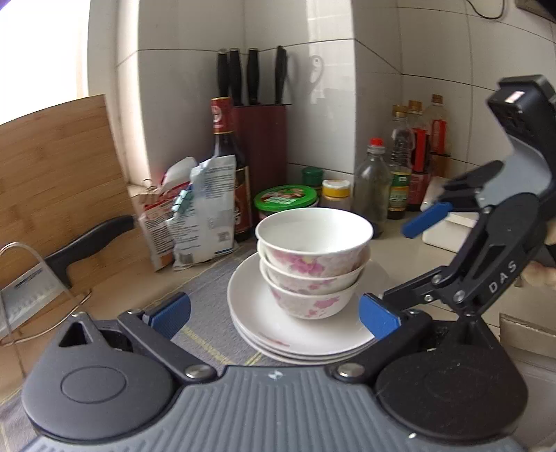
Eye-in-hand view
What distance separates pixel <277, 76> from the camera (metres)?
About 0.419 m.
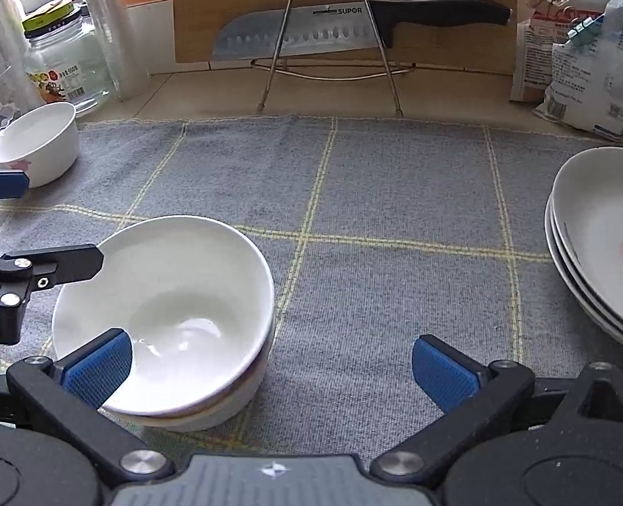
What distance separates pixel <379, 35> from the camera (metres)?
About 0.366 m.
